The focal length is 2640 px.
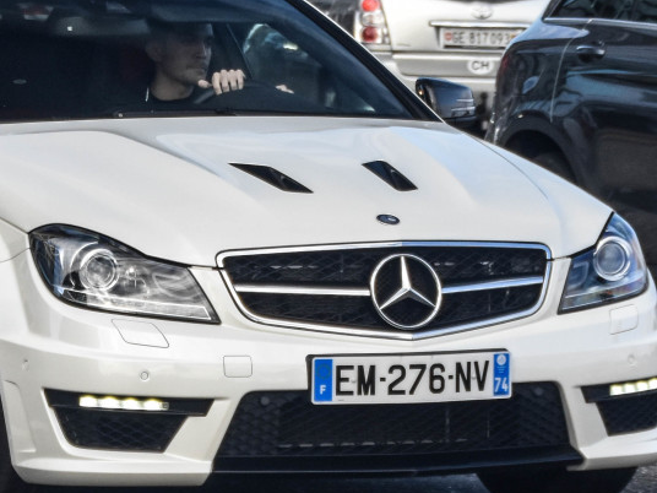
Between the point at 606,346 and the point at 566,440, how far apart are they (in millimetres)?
245

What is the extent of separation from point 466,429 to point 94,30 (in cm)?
171

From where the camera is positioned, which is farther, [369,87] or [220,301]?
[369,87]

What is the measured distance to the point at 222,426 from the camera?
6008mm

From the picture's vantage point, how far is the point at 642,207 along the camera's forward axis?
9.83 meters

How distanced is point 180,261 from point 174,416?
1.16 feet

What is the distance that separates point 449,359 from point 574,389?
38 cm

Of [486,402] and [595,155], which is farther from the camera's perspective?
[595,155]

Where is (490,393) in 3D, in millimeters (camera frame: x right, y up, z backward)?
(375, -339, -6158)

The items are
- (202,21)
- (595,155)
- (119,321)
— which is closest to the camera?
(119,321)

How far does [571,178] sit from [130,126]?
12.8ft

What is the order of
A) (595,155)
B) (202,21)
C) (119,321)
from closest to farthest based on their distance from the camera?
(119,321)
(202,21)
(595,155)

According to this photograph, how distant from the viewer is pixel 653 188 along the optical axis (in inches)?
384

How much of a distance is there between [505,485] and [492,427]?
804 mm

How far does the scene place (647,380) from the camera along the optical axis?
6.51 metres

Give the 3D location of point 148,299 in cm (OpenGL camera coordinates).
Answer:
(-41, -12, -601)

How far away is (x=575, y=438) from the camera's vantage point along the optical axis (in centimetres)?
637

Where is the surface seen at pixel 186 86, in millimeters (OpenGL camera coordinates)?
(-383, 434, -7153)

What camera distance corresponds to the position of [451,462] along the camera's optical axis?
618 centimetres

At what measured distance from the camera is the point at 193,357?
596 cm

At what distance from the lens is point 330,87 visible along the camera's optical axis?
7.37 metres

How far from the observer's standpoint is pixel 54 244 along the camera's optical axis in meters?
6.07
